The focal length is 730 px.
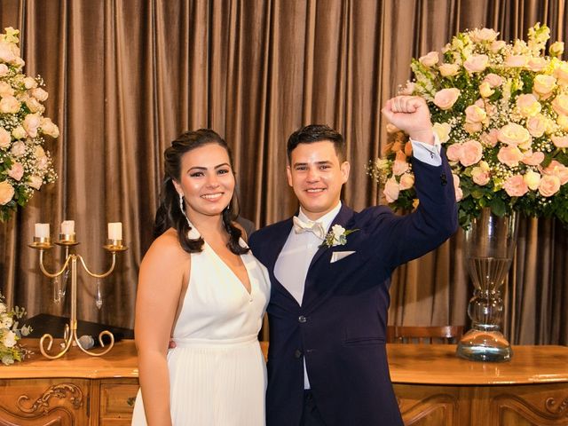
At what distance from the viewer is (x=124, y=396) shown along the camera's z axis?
3234 millimetres

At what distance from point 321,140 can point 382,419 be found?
1.08 m

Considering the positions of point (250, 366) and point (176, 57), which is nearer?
point (250, 366)

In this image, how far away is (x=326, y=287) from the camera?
2760 mm

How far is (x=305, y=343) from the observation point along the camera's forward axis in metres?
2.72

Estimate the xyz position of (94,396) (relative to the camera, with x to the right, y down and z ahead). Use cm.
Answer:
(-83, 80, 322)

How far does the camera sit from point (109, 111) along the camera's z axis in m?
4.73

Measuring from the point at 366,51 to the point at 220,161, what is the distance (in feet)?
7.97

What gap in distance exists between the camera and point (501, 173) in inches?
127

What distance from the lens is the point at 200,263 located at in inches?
110

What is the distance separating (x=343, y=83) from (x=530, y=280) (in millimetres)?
1892

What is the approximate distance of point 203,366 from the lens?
2773mm

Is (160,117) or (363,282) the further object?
(160,117)

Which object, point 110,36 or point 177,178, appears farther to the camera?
point 110,36

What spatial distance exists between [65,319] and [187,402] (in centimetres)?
168

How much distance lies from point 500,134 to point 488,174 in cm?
18

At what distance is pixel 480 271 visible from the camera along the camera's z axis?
137 inches

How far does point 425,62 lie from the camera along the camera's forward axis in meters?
3.40

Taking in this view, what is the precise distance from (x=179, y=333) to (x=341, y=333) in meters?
0.61

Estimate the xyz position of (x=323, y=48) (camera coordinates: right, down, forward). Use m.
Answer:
(0.26, -1.10, 4.91)

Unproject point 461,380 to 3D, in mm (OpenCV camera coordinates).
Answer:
(757, 715, 3135)
